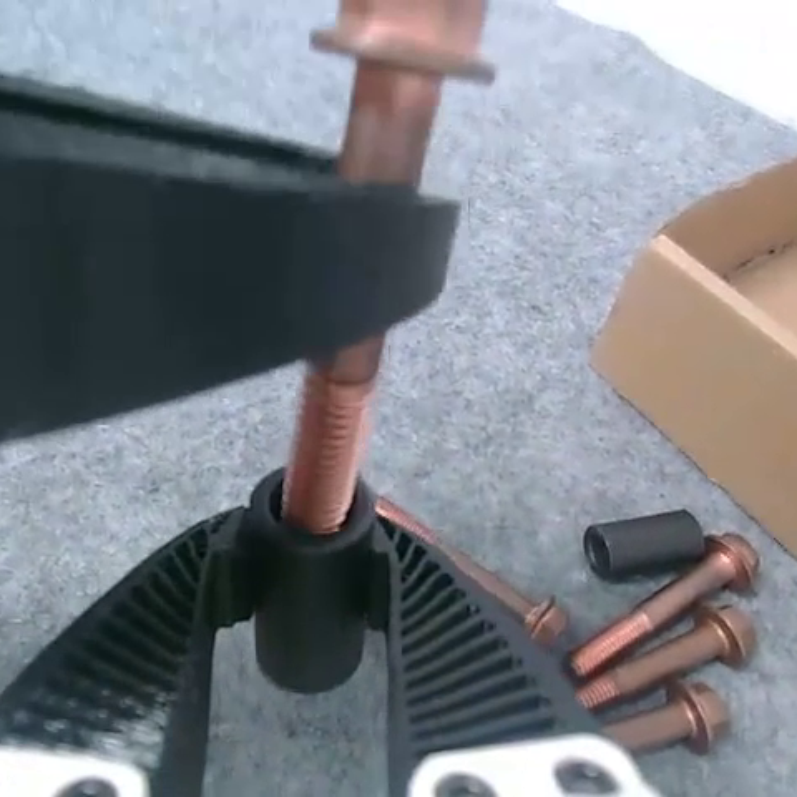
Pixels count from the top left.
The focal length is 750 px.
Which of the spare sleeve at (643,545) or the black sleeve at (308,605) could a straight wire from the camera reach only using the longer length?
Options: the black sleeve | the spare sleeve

the spare sleeve

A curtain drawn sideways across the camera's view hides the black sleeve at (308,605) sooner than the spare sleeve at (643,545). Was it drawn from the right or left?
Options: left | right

left

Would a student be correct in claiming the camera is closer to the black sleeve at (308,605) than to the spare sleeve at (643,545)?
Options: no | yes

yes

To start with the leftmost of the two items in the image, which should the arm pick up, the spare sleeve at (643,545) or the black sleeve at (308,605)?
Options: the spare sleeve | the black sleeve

the black sleeve

